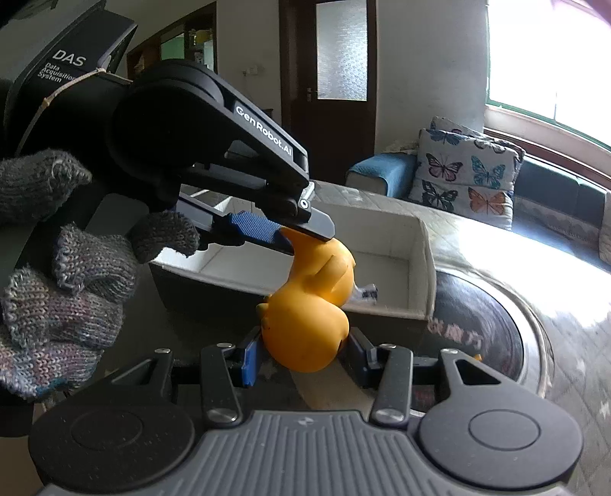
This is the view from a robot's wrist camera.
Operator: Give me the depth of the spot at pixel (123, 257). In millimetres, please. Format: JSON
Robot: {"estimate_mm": 87}
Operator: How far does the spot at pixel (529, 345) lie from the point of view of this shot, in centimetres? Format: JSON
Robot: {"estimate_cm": 23.6}
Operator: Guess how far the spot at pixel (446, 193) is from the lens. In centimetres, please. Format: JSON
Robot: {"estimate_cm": 131.1}
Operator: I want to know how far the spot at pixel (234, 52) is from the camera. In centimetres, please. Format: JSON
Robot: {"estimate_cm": 202.1}
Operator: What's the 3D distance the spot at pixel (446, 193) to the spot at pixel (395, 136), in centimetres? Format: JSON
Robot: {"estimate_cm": 66.2}
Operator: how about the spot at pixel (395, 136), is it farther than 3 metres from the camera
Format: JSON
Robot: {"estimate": false}
